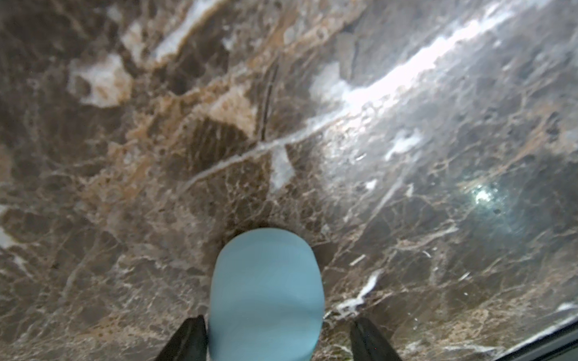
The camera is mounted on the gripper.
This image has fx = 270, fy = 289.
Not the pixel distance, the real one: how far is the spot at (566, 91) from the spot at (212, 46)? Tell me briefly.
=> Estimated: 112 millimeters.
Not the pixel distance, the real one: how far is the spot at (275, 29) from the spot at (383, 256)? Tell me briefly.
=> Estimated: 92 millimeters.
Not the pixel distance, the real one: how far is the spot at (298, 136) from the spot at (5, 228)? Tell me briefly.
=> Estimated: 103 millimeters.
